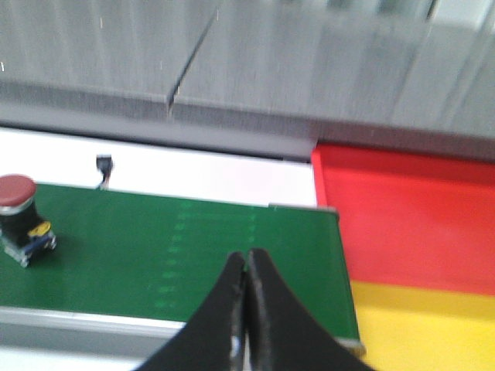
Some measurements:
the red button cap near (18, 188) sideways correction:
18.1 centimeters to the left
the red button cap near (18, 188) forward offset from the gripper tips along the approach axis:
17.8 centimeters
